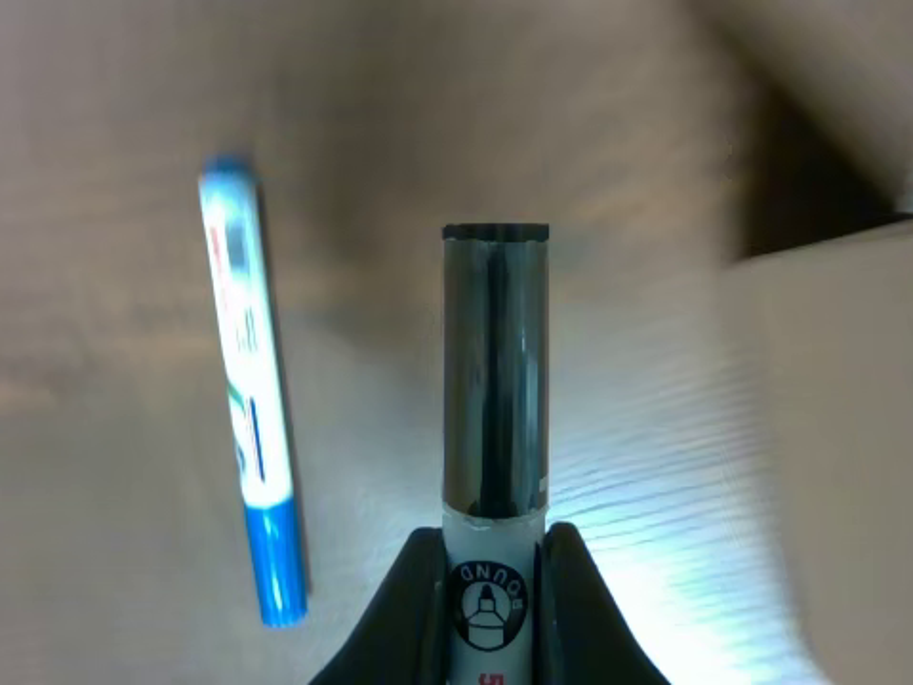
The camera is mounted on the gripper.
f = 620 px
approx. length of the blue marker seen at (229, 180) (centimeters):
15.0
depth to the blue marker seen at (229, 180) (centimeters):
18.9
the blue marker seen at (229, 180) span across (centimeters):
1.5
